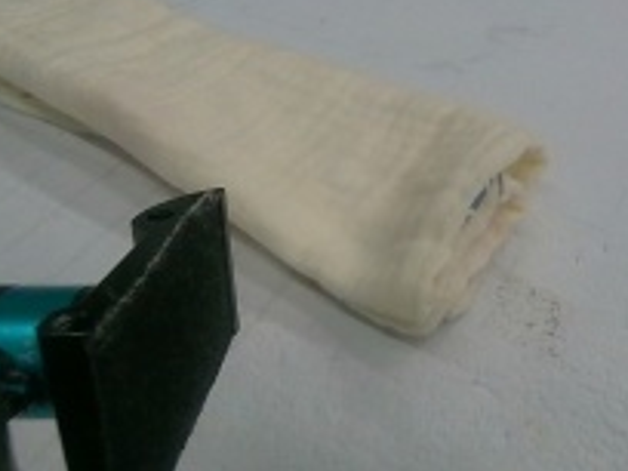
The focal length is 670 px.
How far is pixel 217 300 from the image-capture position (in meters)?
0.098

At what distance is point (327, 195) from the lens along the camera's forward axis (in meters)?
0.198

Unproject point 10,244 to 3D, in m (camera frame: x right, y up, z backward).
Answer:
(-0.089, -0.002, -0.213)

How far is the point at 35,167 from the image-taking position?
0.236m

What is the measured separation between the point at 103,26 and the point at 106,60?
0.104 ft

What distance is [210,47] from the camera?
0.249 metres

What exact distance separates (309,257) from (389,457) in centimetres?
5.6

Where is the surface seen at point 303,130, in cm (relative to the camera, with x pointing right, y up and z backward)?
(-0.3, 3.4, -21.7)

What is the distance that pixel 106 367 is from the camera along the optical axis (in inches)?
2.70

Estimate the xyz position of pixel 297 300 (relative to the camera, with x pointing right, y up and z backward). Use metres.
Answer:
(-0.004, -0.018, -0.192)

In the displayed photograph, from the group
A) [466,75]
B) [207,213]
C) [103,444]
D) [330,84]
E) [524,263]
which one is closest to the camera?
[103,444]

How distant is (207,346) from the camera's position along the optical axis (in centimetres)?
9.4

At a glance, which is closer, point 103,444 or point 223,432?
point 103,444

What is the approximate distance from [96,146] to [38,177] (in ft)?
0.070

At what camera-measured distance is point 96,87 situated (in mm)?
219

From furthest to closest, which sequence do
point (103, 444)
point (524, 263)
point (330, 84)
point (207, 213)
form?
point (330, 84) → point (524, 263) → point (207, 213) → point (103, 444)

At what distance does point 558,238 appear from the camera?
0.664 feet

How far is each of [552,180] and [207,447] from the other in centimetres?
13.8

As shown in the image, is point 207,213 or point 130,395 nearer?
point 130,395

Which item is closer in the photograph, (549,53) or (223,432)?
(223,432)

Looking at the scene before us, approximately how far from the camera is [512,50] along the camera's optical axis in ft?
0.906

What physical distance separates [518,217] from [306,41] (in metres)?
0.138

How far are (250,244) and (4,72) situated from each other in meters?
0.113
